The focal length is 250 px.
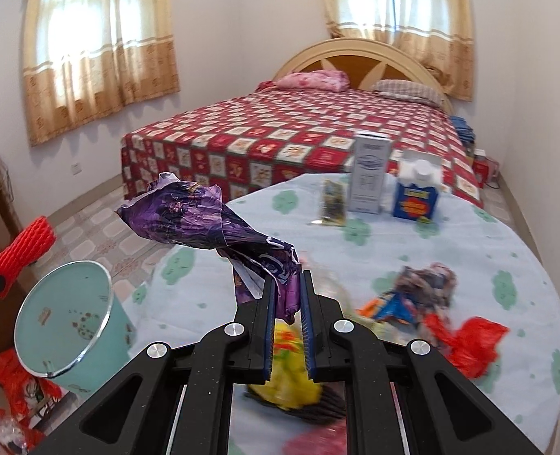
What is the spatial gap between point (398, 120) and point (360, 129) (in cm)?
38.6

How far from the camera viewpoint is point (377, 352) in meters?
0.063

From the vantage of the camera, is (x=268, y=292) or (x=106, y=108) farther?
(x=106, y=108)

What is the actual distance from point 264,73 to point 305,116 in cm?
209.4

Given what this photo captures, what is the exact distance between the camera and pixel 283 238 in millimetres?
359

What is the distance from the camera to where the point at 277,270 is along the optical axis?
12.5cm

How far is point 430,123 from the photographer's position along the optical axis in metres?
1.058

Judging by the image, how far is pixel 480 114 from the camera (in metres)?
1.644

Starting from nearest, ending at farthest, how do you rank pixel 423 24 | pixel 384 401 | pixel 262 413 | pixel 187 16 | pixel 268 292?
1. pixel 384 401
2. pixel 268 292
3. pixel 262 413
4. pixel 423 24
5. pixel 187 16

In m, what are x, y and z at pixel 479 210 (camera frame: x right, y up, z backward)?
(0.390, 0.028, -0.377)

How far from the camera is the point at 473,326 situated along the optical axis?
162 millimetres

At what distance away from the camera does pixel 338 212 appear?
1.294 feet

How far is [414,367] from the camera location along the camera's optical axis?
55 mm

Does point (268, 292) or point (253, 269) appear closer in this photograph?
point (268, 292)

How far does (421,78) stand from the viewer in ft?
5.813

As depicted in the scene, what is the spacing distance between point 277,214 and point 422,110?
1.588 m

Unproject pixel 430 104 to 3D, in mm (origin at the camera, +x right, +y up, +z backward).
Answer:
(1241, 1000, -1613)

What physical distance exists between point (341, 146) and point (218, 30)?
274.1 centimetres

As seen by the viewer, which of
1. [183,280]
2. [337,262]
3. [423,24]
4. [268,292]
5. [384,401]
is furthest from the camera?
[423,24]

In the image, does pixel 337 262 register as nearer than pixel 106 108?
Yes

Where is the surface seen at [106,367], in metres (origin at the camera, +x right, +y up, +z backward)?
(-0.230, -0.189, -0.236)

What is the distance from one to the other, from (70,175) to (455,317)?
2.441 meters

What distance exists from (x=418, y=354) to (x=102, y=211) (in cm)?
218.7
